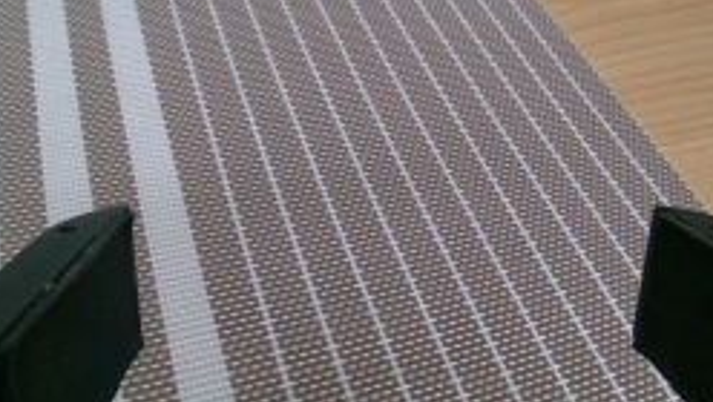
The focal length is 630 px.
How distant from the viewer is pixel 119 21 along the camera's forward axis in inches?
7.88

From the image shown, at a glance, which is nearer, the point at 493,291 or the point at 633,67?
the point at 493,291

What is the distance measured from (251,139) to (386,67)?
0.056 m

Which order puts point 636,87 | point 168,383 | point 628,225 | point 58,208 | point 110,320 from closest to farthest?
point 110,320 < point 168,383 < point 58,208 < point 628,225 < point 636,87

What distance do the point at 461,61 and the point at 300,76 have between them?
58 mm

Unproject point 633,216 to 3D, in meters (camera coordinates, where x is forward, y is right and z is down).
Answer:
(0.187, 0.082, 0.005)

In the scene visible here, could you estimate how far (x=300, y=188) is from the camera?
0.172 meters

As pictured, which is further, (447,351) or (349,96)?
(349,96)

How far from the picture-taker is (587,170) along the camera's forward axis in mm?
196

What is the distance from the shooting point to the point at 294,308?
15.0 centimetres

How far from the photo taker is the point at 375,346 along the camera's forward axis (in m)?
0.148

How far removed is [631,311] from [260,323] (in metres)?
0.097

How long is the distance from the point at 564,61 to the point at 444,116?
0.060m

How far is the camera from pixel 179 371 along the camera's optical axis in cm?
13.6

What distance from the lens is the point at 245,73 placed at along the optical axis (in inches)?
7.72

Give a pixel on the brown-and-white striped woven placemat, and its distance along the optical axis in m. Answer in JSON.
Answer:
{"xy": [199, 147], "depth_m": 0.174}

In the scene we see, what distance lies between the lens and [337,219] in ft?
0.552

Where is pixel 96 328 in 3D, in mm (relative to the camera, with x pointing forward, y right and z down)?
(81, -34, 17)
